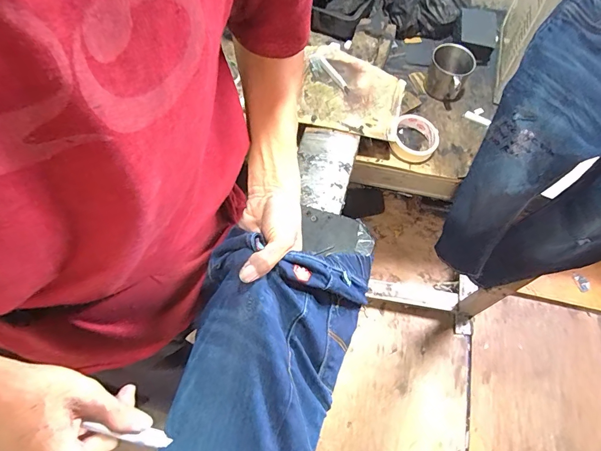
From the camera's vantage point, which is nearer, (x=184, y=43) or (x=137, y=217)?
(x=184, y=43)

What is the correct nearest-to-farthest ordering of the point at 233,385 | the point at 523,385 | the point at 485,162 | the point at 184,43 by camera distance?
1. the point at 184,43
2. the point at 233,385
3. the point at 485,162
4. the point at 523,385

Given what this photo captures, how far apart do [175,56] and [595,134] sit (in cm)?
51.9

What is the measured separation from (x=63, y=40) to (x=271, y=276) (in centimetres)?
26.9

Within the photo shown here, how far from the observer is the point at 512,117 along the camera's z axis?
52.5cm

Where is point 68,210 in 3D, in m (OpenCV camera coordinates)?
(-0.156, -0.010, 0.268)

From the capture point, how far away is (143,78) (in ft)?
0.802

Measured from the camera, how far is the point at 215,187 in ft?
1.379

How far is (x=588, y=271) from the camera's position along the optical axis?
4.390 feet

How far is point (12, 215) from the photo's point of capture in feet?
0.809

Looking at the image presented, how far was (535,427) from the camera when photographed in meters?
1.171

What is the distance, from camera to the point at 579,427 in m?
1.173

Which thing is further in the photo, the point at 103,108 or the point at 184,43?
the point at 184,43

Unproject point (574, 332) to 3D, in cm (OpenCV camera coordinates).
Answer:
(107.2, 42.1, 131.0)

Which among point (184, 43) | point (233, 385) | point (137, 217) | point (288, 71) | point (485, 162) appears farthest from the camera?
point (485, 162)

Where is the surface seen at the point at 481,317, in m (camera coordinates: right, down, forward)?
(0.697, 0.354, 1.328)

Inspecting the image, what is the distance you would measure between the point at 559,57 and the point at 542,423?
4.111 ft

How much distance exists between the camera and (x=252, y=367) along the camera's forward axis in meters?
0.382

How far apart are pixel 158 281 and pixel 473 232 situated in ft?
1.827

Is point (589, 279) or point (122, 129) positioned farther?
point (589, 279)

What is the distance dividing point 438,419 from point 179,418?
3.635ft

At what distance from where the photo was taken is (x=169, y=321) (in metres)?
0.432

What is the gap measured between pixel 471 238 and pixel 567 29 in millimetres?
370
